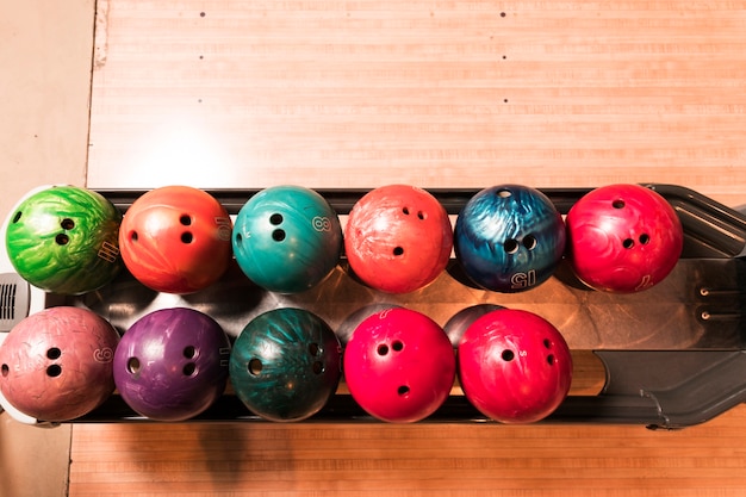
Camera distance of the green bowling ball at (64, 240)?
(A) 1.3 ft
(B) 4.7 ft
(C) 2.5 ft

B

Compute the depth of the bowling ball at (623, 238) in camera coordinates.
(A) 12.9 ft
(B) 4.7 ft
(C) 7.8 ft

B

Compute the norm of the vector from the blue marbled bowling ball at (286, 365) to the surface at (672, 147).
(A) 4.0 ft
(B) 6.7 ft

A

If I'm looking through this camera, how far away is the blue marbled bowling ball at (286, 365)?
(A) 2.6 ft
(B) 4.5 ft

B

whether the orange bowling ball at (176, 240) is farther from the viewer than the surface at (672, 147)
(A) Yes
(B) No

B

